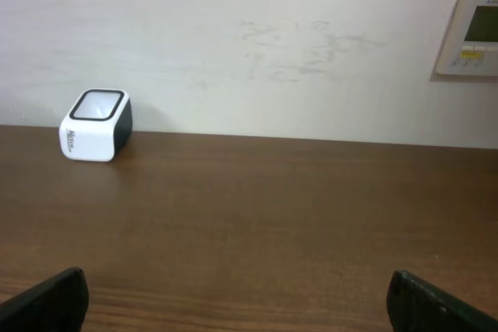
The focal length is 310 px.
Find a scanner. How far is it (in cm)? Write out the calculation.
Position in the image: (96, 125)
Edge pixels: (60, 125), (131, 125)
Apparent span = 131 - 60 = 71 px
Real span ~ 11.7 cm
Distance from the camera = focal length * real span / apparent span = 310 * 11.7 / 71 = 51.1 cm
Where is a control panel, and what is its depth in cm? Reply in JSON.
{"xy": [494, 35], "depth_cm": 52.5}
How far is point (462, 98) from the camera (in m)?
0.583
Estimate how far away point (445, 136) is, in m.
0.622
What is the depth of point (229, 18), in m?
0.533
